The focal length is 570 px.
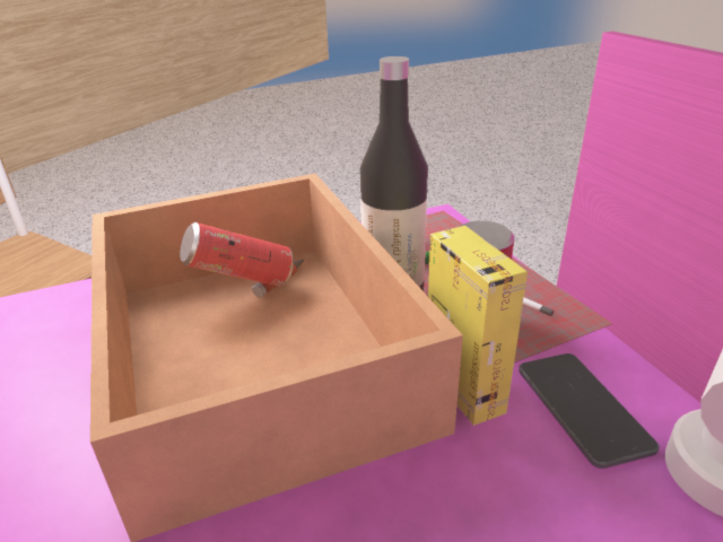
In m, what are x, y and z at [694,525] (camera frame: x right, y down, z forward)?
(0.265, 0.204, 0.466)

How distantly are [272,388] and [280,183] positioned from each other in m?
0.40

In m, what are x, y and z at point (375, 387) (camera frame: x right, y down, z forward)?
(0.011, 0.098, 0.476)

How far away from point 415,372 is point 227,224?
39.7 cm

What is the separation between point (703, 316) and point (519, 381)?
0.45 m

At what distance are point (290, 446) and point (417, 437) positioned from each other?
12.5 cm

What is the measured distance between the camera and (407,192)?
24.21 inches

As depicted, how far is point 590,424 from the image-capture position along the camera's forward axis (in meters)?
0.55

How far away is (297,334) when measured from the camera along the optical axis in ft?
2.23

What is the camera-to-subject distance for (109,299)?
566mm

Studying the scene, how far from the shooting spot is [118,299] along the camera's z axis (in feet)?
2.12

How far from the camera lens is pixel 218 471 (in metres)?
0.46

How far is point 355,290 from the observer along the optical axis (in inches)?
27.60

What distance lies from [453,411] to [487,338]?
8.2 centimetres

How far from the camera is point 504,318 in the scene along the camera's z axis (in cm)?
49.8

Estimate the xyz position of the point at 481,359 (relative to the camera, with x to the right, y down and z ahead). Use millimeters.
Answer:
(107, 79, 512)

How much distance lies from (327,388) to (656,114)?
2.363 ft

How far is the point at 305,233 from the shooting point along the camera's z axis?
2.713 feet
